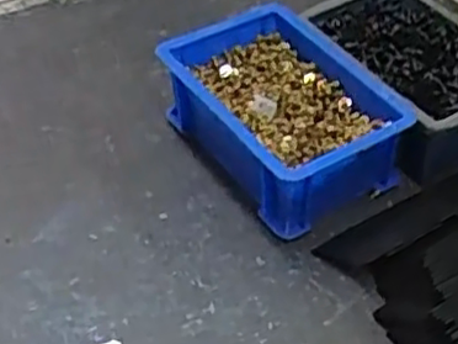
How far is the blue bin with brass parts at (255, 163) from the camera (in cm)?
49.8
